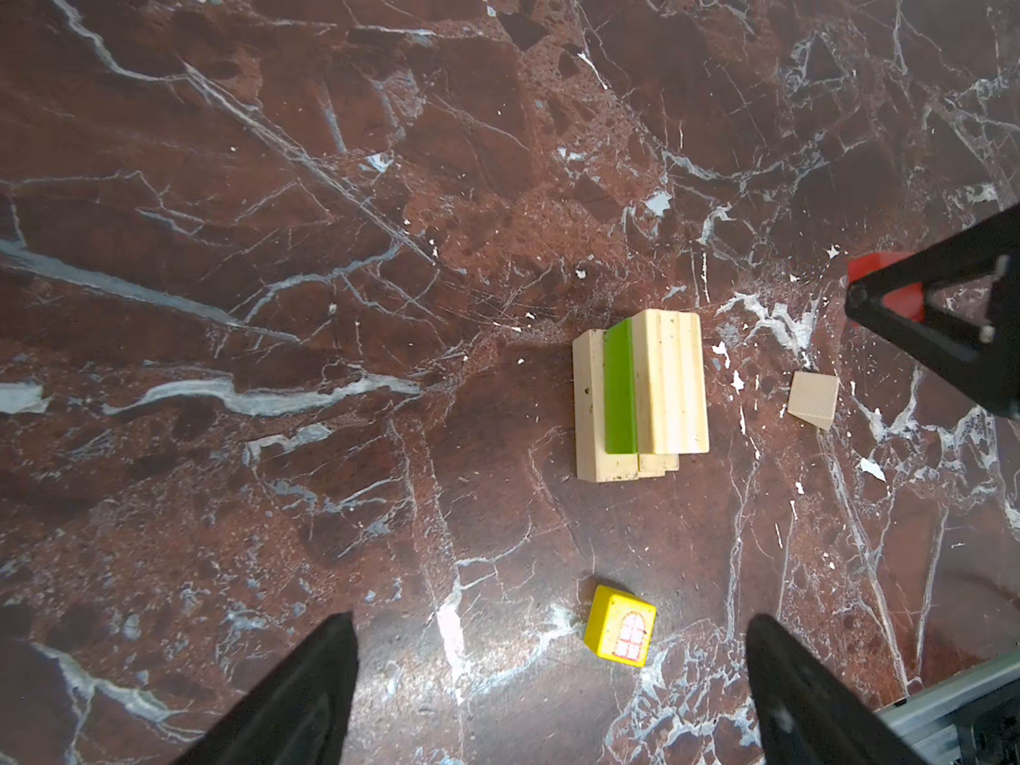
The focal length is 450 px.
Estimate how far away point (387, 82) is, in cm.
24.5
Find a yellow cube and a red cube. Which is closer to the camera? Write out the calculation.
Yellow cube: at (620, 626), depth ≈ 23.1 cm
Red cube: at (906, 302), depth ≈ 20.5 cm
Comparison: 20.5 < 23.1
Closer: red cube
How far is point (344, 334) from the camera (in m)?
0.22
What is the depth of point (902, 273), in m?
0.18
